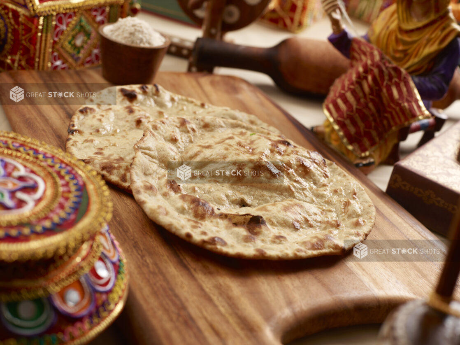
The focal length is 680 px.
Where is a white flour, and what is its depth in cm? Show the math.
Pixel: (133, 32)
Edges: (105, 26), (164, 39)
Apparent size = sqrt((164 - 105)^2 + (39 - 26)^2) = 60 px
Actual size ≈ 6.4 cm
Distance = focal length * actual size / apparent size = 680 * 6.4 / 60 = 72.5 cm
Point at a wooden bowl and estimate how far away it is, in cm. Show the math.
Pixel: (129, 61)
Edges: (101, 57), (160, 63)
Apparent size = sqrt((160 - 101)^2 + (63 - 57)^2) = 59 px
Actual size ≈ 6.3 cm
Distance = focal length * actual size / apparent size = 680 * 6.3 / 59 = 72.6 cm
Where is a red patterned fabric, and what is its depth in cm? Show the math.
Pixel: (371, 100)
Edges: (359, 156), (381, 52)
Apparent size = sqrt((381 - 359)^2 + (156 - 52)^2) = 106 px
Actual size ≈ 11.8 cm
Distance = focal length * actual size / apparent size = 680 * 11.8 / 106 = 75.7 cm
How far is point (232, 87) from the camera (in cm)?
78.4
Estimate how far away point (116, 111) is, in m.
0.64
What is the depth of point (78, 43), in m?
0.79
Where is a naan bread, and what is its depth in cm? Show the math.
Pixel: (246, 204)
Edges: (133, 160), (373, 224)
Apparent size = sqrt((373 - 133)^2 + (224 - 160)^2) = 248 px
Actual size ≈ 21.1 cm
Distance = focal length * actual size / apparent size = 680 * 21.1 / 248 = 57.9 cm
